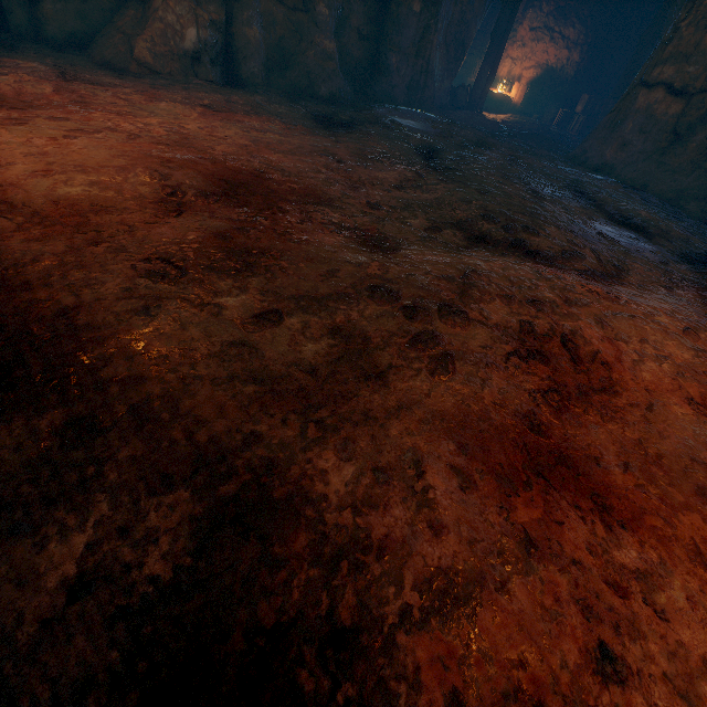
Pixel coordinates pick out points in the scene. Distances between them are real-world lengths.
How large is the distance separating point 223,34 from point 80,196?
6572 mm

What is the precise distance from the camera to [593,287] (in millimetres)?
2797

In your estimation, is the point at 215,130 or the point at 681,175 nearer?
the point at 215,130

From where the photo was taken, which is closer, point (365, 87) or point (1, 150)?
point (1, 150)

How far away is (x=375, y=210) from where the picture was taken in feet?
11.2

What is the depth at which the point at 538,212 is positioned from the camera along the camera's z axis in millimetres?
4051

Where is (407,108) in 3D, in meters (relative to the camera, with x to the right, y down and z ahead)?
(1.26, -5.78, 8.34)

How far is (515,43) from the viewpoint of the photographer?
48.3ft

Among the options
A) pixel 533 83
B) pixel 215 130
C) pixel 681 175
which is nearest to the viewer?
pixel 215 130

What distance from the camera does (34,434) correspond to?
1.20m

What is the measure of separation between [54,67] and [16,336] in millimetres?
5973

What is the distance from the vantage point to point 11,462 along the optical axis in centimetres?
112

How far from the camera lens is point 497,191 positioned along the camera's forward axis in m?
4.34

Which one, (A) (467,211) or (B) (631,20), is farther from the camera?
(B) (631,20)

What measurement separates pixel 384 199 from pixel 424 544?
10.9 feet

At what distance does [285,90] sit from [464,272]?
747cm

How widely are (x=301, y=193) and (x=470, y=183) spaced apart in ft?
7.46

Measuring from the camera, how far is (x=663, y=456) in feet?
5.61

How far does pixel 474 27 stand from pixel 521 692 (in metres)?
14.5

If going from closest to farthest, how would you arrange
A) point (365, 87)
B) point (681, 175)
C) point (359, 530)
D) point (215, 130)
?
point (359, 530)
point (215, 130)
point (681, 175)
point (365, 87)

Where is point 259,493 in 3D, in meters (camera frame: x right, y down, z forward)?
(-0.32, 0.47, 1.19)

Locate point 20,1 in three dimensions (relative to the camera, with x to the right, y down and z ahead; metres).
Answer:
(-5.43, -5.73, 5.76)

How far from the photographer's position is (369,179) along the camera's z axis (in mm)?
4008
